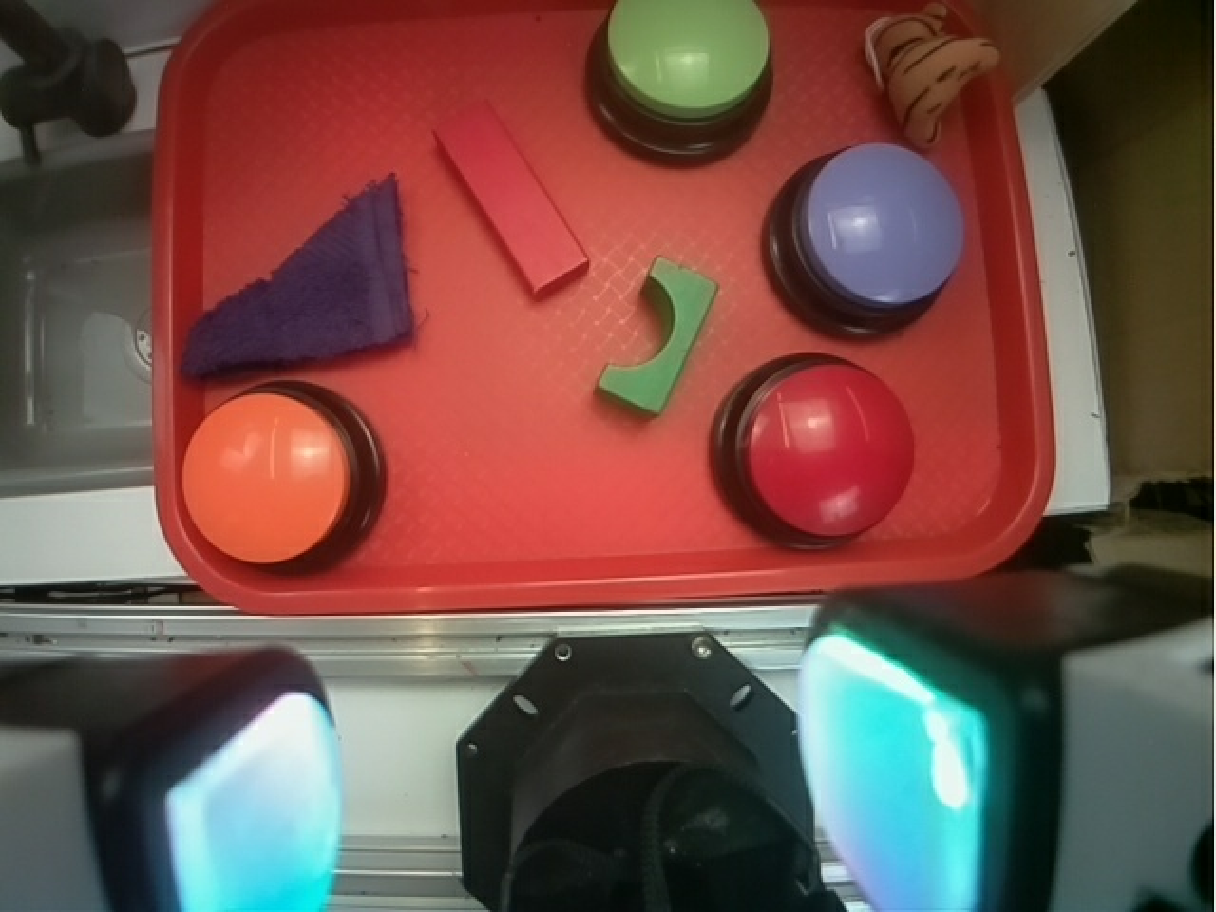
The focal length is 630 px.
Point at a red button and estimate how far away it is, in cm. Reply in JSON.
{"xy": [821, 443], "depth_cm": 25.0}
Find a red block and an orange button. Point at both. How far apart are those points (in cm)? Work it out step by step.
Red block: pixel (508, 196), depth ~ 28.1 cm
Orange button: pixel (272, 475), depth ~ 24.9 cm
Offset in the image plane ~ 15.5 cm
Depth offset = 28.1 - 24.9 = 3.2 cm
Distance = sqrt(offset in the image plane**2 + depth offset**2) = sqrt(15.5**2 + 3.2**2) = 15.8 cm
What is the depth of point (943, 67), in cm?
25.4
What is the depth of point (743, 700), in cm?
26.1
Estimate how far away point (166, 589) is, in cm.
28.8
